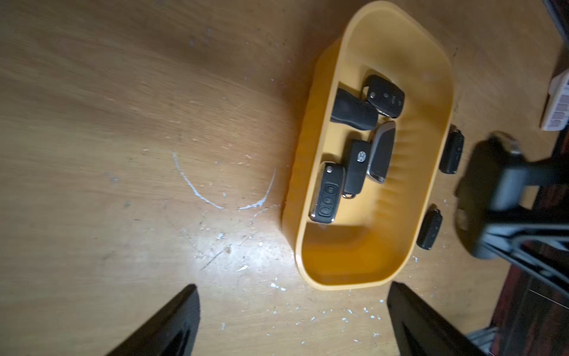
What's the depth of the spot at pixel 155,43 in this frame (millimetres)? Leave out the unit.
Answer: 159
Quick one: depth of the box wall seen at 338,265 (millimetres)? Leave out the unit.
Answer: 239
Depth comparison between the spot at pixel 345,211 and the spot at pixel 147,44: which is farther?
Answer: spot at pixel 345,211
Okay, the spot at pixel 98,40 versus the spot at pixel 381,70: which one's closer to the camera?
Answer: spot at pixel 98,40
Which of the spot at pixel 261,109 and the spot at pixel 396,295 is at the front, depth-wise?
Answer: spot at pixel 396,295
If I drew a straight line from the box wall seen at 338,265 to the spot at pixel 396,295, how long would it be (millimetres)? Leave out the unit.
Answer: 163
